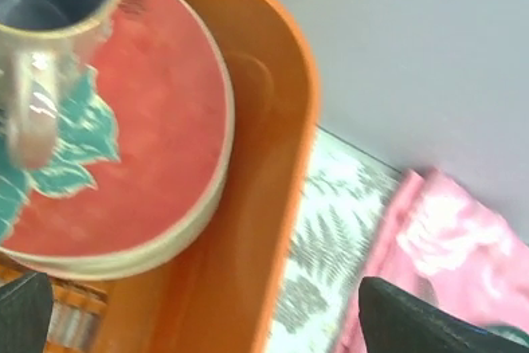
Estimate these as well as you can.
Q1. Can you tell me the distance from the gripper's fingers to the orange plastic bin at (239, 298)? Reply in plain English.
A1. From the end effector fingertips to the orange plastic bin at (239, 298) it is 19.2 centimetres.

